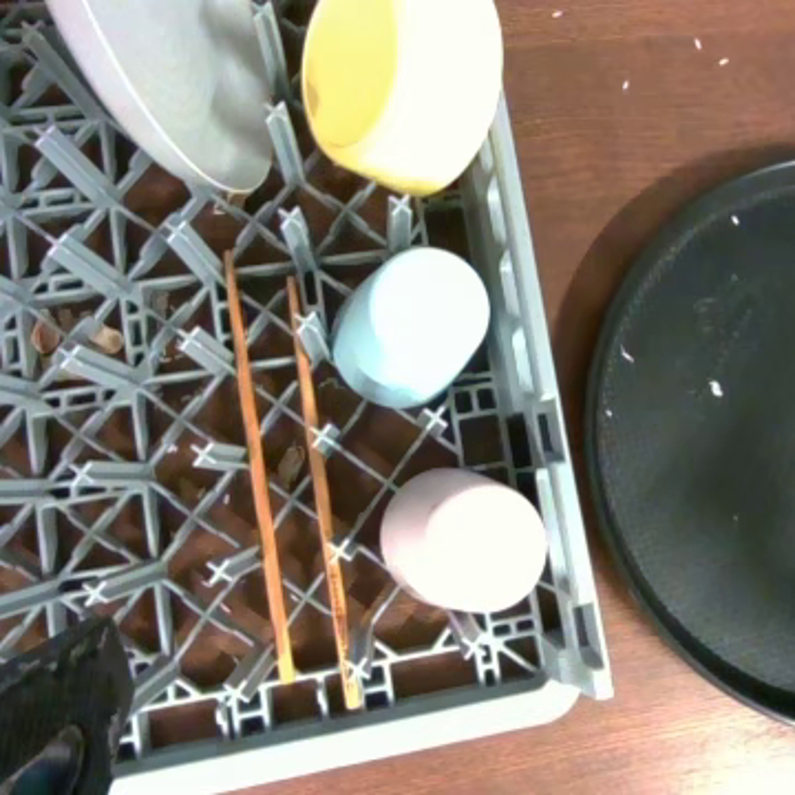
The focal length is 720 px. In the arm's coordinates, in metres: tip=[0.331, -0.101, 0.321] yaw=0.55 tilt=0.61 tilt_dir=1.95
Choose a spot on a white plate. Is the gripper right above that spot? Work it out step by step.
White plate: at (164, 89)
Spot straight below the gripper: (419, 549)
Offset right in the image ≈ -0.118 m
Offset up in the image ≈ 0.201 m
Image right, in the arm's axes = (cos(yaw), sin(yaw)) = (cos(0.55), sin(0.55)) = (0.853, 0.523)
Image up, in the arm's axes = (-sin(yaw), cos(yaw)) = (-0.523, 0.853)
Move = offset right × image right + offset up × image up = -0.118 × (0.853, 0.523) + 0.201 × (-0.523, 0.853) = (-0.206, 0.110) m
Target = tip + move = (0.331, -0.101) + (-0.206, 0.110) = (0.125, 0.009) m
Distance to move = √((-0.206)² + 0.110²) = 0.234 m
Lined up (within 0.02 m)? 0.234 ≥ 0.02, so no
